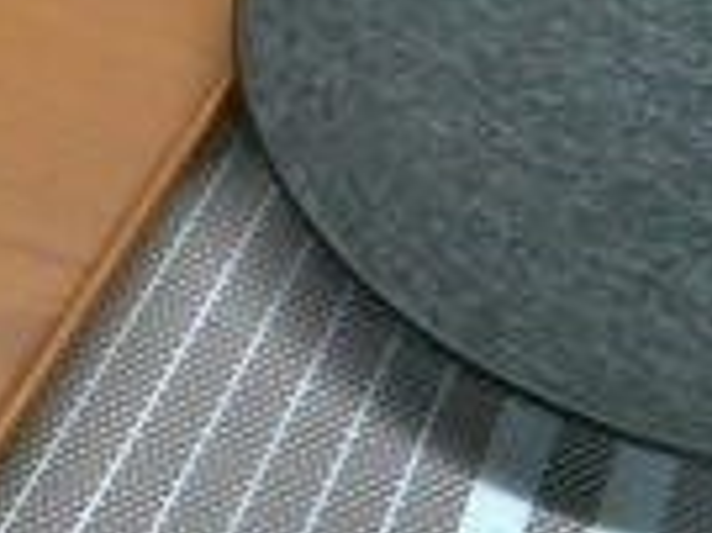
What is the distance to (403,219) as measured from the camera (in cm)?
23.5

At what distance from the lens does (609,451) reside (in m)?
0.23

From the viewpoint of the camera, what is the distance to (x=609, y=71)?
273 millimetres

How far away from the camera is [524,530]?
0.22m

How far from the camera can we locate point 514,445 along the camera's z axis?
0.746 ft

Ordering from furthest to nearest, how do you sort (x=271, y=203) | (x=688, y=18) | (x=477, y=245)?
(x=688, y=18) → (x=271, y=203) → (x=477, y=245)

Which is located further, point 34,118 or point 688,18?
point 688,18

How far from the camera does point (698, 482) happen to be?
0.23 meters

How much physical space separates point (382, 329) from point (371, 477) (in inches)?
1.31

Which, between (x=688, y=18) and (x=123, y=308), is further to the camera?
(x=688, y=18)

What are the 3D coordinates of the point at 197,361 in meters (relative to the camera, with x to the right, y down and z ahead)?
(-0.032, 0.019, 0.231)

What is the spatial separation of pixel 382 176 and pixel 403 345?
1.38 inches

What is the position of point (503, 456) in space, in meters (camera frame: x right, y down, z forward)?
(0.028, 0.037, 0.226)

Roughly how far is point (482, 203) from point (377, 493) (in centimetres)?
6.5

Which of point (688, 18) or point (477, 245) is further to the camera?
point (688, 18)

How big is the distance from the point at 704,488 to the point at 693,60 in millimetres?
103

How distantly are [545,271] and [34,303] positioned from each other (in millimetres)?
104

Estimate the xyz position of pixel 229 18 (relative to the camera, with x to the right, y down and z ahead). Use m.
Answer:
(-0.032, -0.061, 0.282)

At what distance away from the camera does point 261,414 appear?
226mm

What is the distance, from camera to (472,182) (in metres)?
0.25

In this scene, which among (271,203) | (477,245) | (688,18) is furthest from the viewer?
(688,18)

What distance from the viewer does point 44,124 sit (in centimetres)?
25.8
